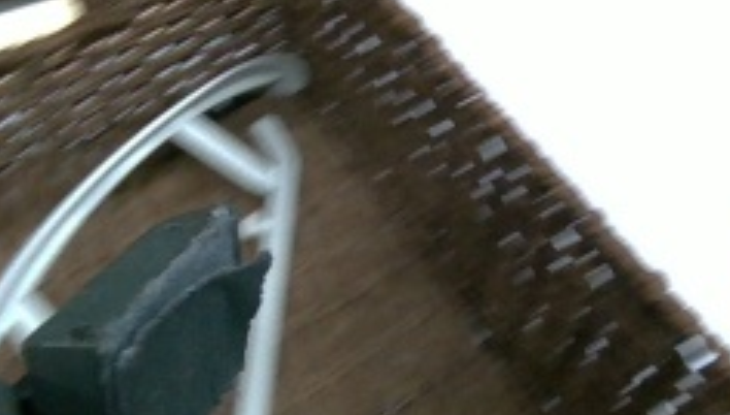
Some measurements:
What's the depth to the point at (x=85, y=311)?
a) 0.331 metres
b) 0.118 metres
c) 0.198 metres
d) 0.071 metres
d
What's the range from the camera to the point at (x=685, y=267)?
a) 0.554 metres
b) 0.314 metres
b
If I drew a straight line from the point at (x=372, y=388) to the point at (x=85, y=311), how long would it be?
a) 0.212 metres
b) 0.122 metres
a
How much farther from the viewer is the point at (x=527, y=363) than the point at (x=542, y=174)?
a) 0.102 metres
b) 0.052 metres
b
